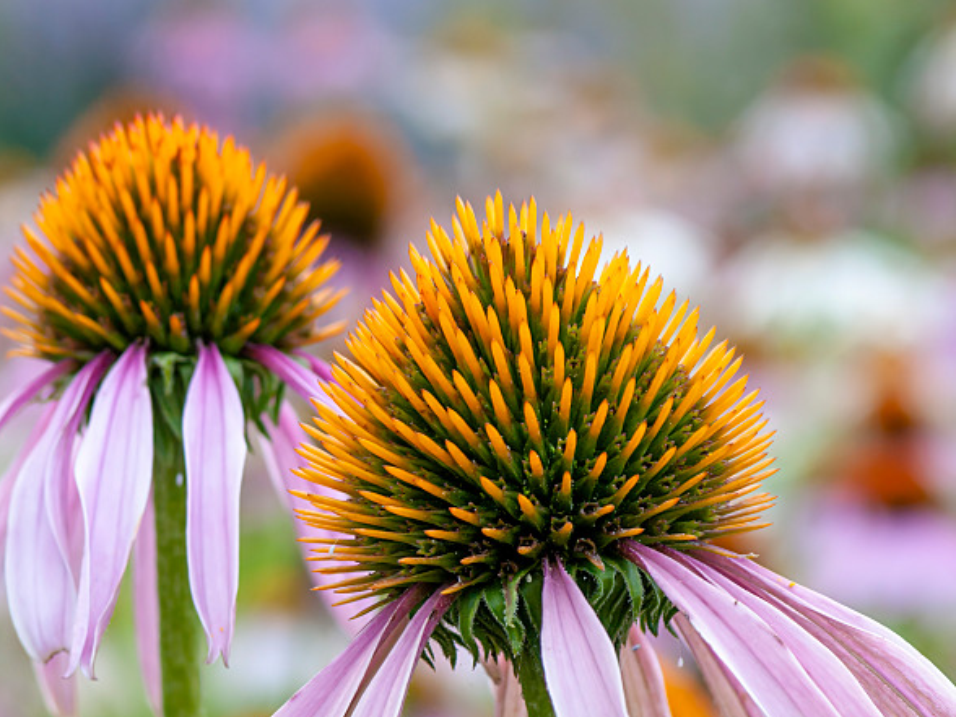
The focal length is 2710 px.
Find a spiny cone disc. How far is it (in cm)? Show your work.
Location: (525, 417)
Edge pixels: (309, 451), (745, 384)
Apparent size = √((745 - 309)² + (451 - 384)²) = 441 px
True size ≈ 3.9 cm
Depth = focal length · true size / apparent size = 2710 · 3.9 / 441 = 24.0 cm
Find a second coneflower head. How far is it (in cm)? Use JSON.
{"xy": [103, 389], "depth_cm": 27.2}
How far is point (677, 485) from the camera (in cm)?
24.0
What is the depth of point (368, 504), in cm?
24.2
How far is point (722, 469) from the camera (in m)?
0.24
